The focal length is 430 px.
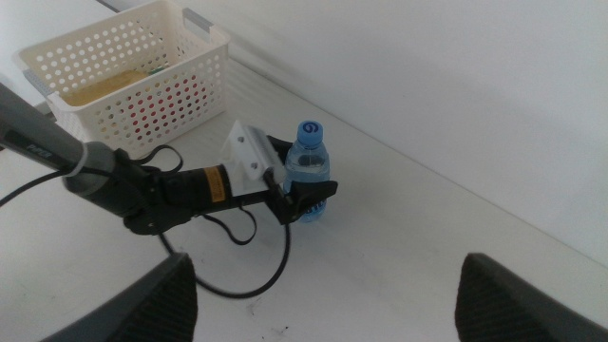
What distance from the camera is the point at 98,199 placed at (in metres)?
0.420

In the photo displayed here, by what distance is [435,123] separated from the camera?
656 mm

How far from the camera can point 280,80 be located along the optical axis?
32.83 inches

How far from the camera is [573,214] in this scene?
59.4cm

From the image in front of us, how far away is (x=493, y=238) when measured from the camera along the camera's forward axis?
24.85 inches

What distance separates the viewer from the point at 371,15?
0.620 meters

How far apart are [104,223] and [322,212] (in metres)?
0.306

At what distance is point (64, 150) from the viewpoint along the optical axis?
366mm

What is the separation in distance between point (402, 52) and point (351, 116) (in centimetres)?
16.8

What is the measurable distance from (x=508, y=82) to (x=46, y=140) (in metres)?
0.518

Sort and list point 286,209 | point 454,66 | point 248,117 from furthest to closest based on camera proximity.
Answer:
point 248,117, point 454,66, point 286,209

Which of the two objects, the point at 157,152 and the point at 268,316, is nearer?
the point at 268,316

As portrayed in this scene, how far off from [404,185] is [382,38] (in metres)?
0.230

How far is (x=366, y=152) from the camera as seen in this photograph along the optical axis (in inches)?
28.96

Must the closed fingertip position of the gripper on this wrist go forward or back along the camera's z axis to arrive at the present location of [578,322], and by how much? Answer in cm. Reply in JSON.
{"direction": "back", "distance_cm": 3.8}

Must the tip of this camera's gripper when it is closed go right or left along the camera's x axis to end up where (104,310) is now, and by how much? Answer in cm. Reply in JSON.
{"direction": "left", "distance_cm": 4.6}

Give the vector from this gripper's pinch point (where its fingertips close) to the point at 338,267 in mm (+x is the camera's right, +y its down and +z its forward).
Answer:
(48, 95, 460)

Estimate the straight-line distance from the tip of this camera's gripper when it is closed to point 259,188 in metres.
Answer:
0.387

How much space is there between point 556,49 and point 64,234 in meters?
0.655

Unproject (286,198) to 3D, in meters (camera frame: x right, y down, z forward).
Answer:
(-0.014, 0.030, 0.517)

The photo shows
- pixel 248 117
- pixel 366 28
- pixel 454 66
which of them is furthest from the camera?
pixel 248 117

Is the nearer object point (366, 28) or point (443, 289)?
point (443, 289)

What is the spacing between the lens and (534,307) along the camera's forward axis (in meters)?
0.086

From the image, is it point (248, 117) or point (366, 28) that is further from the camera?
point (248, 117)

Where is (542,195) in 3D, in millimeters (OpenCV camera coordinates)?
(346, 31, 609)

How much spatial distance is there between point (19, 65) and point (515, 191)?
2.394ft

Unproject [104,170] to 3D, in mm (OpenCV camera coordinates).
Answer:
(-181, -3, 402)
